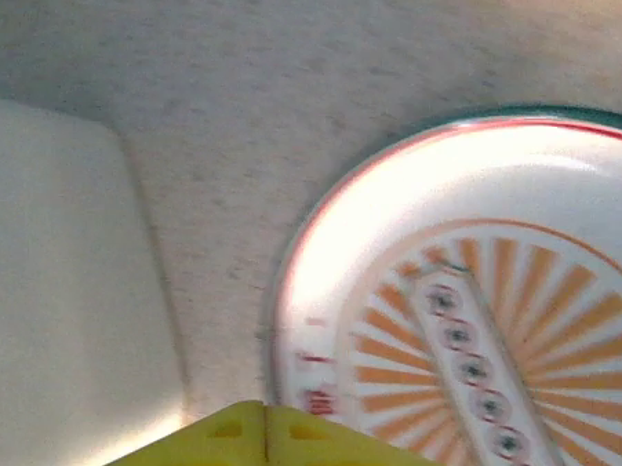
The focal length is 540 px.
Prompt: How far is pixel (424, 94) from pixel (173, 280), in centimeters?
Response: Around 15.7 centimeters.

Prompt: Camera distance of pixel (599, 8), in centimeters?
Response: 17.4 centimeters.

Prompt: Which lies at a shorter distance from the camera: pixel (111, 24) or pixel (210, 106)?
Response: Pixel (210, 106) is closer.

Prompt: how much further back is pixel (46, 345) compared to pixel (560, 419)
Give it in centimeters.
Response: The gap is 3.2 centimeters.

Prompt: Under 43 centimeters from the camera, pixel (424, 94)? Answer yes or no.
Response: yes

Prompt: What is the distance between the camera and pixel (173, 280), in centimeters?
Response: It's roughly 28.0 centimeters from the lens.

